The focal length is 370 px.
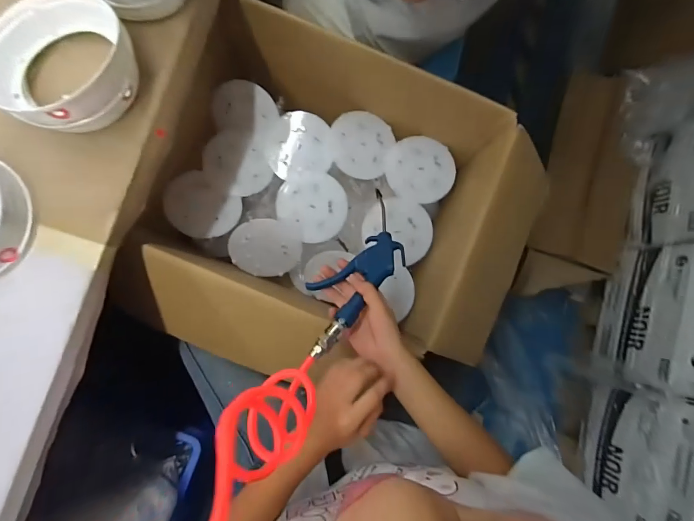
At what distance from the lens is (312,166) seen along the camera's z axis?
69.0 cm

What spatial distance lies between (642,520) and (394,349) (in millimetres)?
909

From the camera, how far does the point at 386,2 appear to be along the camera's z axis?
593 mm

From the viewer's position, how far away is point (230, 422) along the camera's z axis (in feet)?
0.868

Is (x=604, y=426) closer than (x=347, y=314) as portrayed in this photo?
No

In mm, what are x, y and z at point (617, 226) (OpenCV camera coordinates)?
(832, -104, 1135)

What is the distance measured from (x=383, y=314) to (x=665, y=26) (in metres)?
1.290

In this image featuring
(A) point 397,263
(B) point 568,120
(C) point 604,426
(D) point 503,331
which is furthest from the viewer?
(D) point 503,331

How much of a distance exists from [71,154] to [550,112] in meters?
1.388

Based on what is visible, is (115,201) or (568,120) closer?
(115,201)

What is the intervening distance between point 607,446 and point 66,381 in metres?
1.223

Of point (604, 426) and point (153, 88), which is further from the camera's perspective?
point (604, 426)

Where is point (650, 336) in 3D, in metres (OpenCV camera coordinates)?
(0.791, 0.198, 0.963)

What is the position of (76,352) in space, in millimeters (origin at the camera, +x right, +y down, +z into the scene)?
(-319, 108, 435)

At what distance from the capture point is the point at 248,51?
0.667m

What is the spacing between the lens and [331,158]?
2.263ft

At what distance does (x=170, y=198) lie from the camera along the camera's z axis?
0.649m

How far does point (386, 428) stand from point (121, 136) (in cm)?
54.9

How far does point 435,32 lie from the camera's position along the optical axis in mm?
599

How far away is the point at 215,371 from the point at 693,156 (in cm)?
132.4

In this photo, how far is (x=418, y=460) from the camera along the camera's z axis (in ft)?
1.808

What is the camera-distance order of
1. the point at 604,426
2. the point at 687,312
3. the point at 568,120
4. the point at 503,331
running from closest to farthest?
the point at 687,312, the point at 604,426, the point at 568,120, the point at 503,331

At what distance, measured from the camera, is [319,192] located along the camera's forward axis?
0.689 metres
